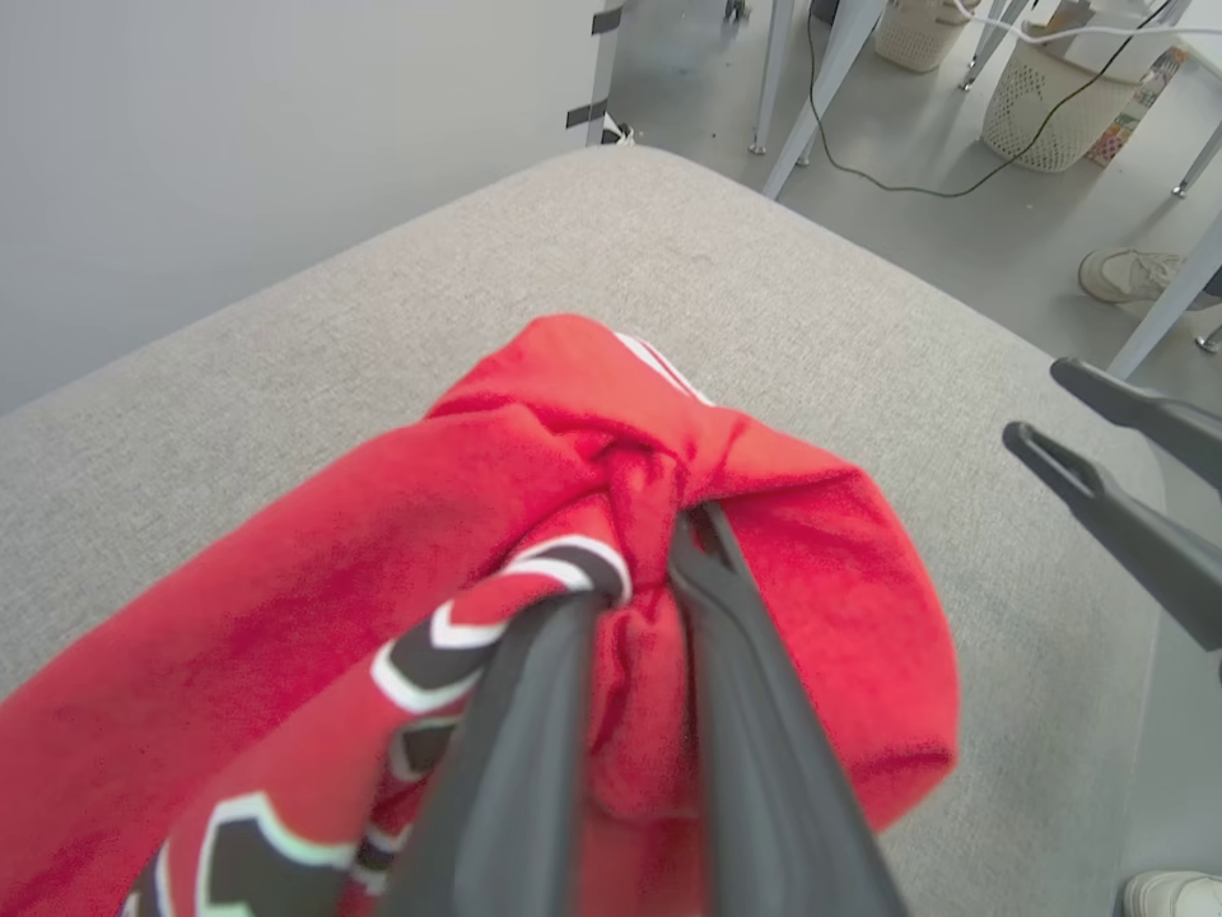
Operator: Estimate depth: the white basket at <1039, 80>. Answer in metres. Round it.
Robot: ~1.50 m
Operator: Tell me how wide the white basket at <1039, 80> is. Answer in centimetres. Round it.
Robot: ~28 cm
